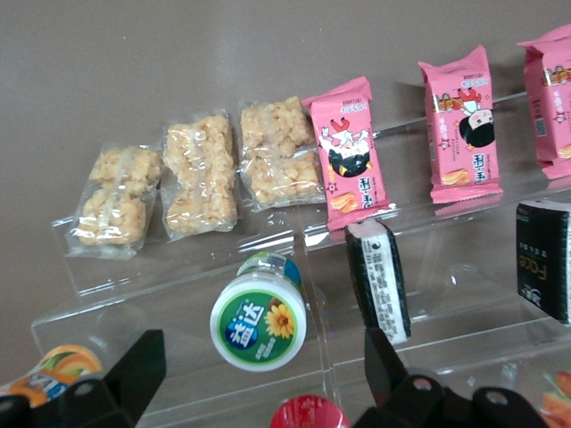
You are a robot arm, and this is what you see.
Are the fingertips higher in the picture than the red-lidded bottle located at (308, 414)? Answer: yes
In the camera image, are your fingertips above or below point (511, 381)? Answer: above
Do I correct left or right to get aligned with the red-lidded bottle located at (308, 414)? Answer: right
